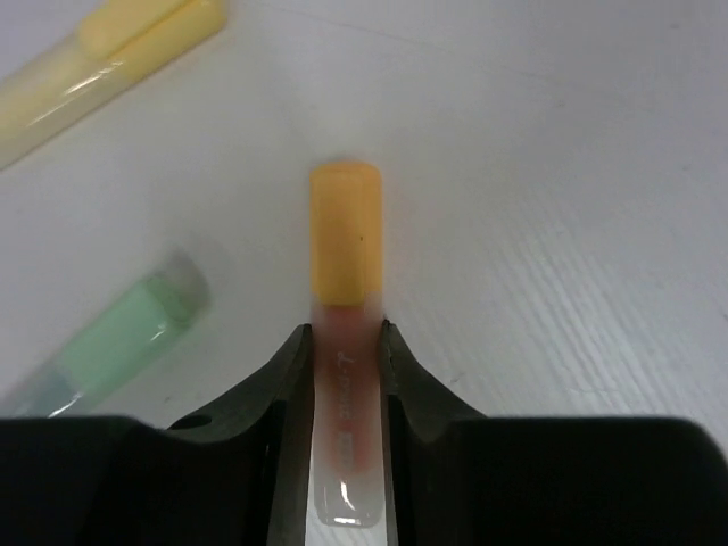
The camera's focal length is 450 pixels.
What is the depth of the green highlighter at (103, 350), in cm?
15.4
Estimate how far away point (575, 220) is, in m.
0.141
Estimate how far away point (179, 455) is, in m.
0.043
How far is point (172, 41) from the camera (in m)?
0.149
